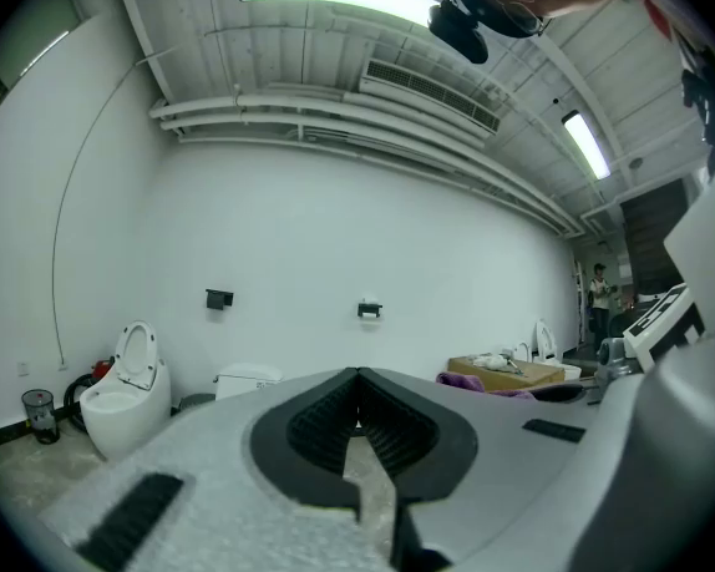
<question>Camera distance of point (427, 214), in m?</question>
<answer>1.76 meters.</answer>
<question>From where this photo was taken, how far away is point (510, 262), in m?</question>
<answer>2.01 meters.</answer>
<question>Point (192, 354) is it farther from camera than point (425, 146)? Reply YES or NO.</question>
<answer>NO.</answer>
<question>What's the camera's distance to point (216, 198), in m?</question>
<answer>1.29 meters.</answer>
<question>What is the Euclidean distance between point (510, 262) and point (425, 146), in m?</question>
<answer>1.76 meters.</answer>
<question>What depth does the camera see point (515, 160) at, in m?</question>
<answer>1.68 meters.</answer>
